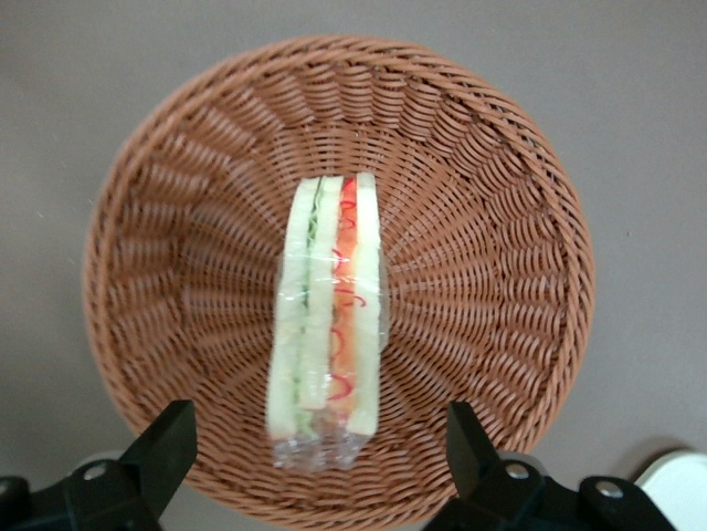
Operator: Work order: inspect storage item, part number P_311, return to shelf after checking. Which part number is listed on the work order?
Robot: The part number listed is P_311.
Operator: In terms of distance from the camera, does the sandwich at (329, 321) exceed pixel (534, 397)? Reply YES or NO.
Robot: NO.
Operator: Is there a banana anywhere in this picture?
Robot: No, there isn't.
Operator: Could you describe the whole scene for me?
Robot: A round, brown wicker basket sits on a plain grey surface, with a sandwich in clear wrapping lying inside it. Two black gripper fingers reach in from the bottom edge, and part of a white rounded object shows in the lower right corner.
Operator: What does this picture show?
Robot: It shows a plastic-wrapped sandwich in a woven basket, seen from above with a black gripper at the bottom edge.
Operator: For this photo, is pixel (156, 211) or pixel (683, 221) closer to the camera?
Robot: Pixel (156, 211).
